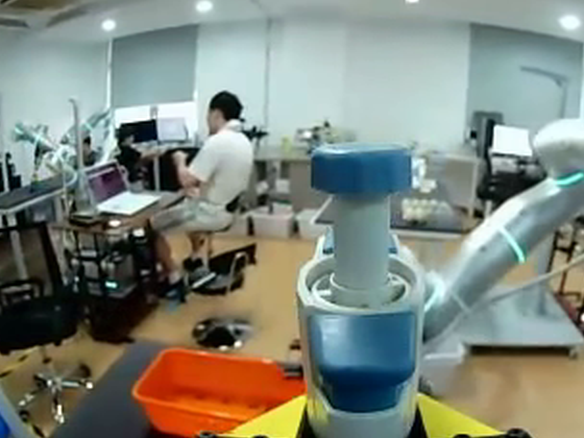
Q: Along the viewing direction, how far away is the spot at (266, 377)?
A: 696 mm
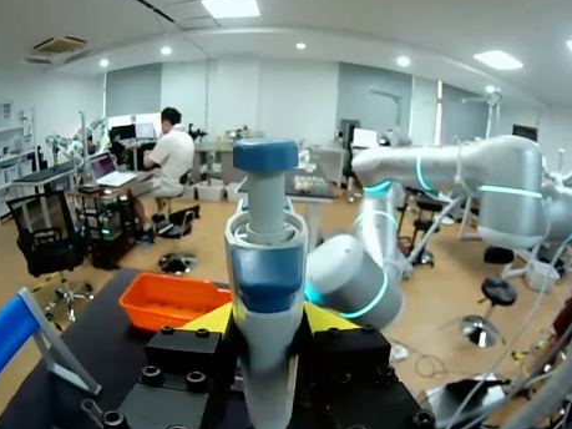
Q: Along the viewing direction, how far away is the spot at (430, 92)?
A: 4757 mm
